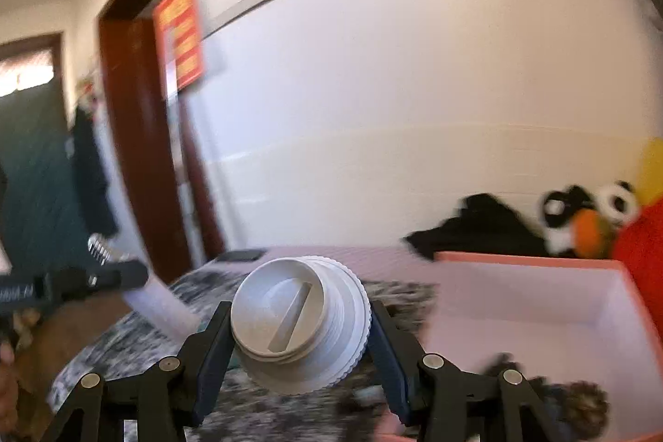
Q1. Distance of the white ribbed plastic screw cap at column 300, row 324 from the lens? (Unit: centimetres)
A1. That's 8.4 cm.

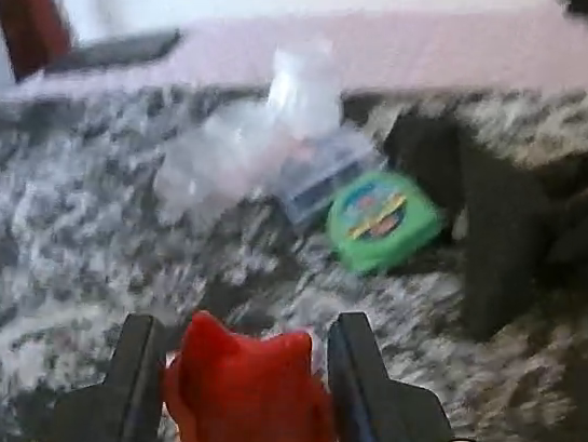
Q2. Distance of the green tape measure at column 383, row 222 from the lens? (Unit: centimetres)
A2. That's 36.3 cm.

